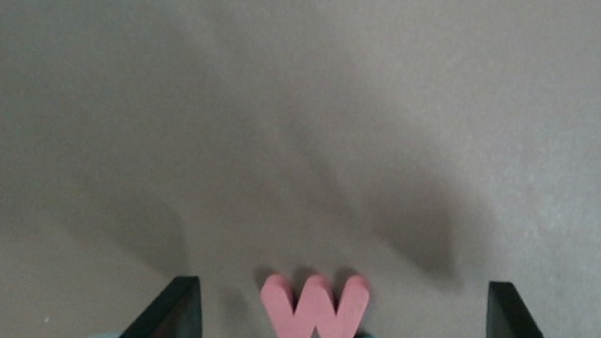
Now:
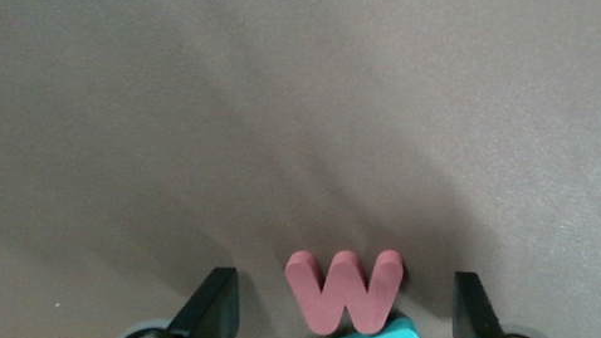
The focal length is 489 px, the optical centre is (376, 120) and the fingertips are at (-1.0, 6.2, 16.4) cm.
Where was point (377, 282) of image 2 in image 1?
[345, 305]
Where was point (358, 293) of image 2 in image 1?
[328, 315]
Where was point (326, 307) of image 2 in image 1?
[297, 327]
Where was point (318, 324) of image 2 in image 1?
out of view
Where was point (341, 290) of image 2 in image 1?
[312, 312]
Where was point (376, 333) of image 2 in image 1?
out of view
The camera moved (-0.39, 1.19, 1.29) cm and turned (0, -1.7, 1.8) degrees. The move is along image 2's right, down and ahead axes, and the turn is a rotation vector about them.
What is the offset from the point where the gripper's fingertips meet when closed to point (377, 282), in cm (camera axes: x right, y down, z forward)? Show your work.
Same point in image 1: (345, 305)
Lens distortion: small
Corrected for the turn = (345, 305) rotated by (0, 1.7, -1.8) degrees = (365, 305)
Parallax in y = 305 - 282 = 23 px
Pixels from centre = 305 - 120 = 185 px
Depth = (focal length × move down - pixels from centre × move ahead) / parallax = (489 × 1.19 - 185 × 1.29) / 23 = (581.91 - 238.65) / 23 = 343.26 / 23 = 14.9 cm
Right of the camera = (x - centre x) × depth / focal length = (377 - 376) × 14.9 / 489 = 0.0 cm
Down from the camera = (y - centre y) × depth / focal length = (282 - 120) × 14.9 / 489 = 4.9 cm
Offset = (right, down, depth) - fingertips = (0.0, 4.9, 14.9) - (-1.0, 6.2, 16.4) = (1.0, -1.3, -1.5) cm
Would closing now pinch that exact spot? maybe
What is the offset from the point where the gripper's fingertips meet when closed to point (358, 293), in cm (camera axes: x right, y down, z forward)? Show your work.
Same point in image 1: (328, 315)
Lens distortion: small
Corrected for the turn = (328, 315) rotated by (0, 1.7, -1.8) degrees = (349, 316)
Parallax in y = 316 - 293 = 23 px
Pixels from centre = 316 - 120 = 196 px
Depth = (focal length × move down - pixels from centre × move ahead) / parallax = (489 × 1.19 - 196 × 1.29) / 23 = (581.91 - 252.84) / 23 = 329.07 / 23 = 14.3 cm
Right of the camera = (x - centre x) × depth / focal length = (358 - 376) × 14.3 / 489 = -0.5 cm
Down from the camera = (y - centre y) × depth / focal length = (293 - 120) × 14.3 / 489 = 5.1 cm
Offset = (right, down, depth) - fingertips = (-0.5, 5.1, 14.3) - (-1.0, 6.2, 16.4) = (0.5, -1.1, -2.1) cm
Would closing now pinch that exact spot? maybe
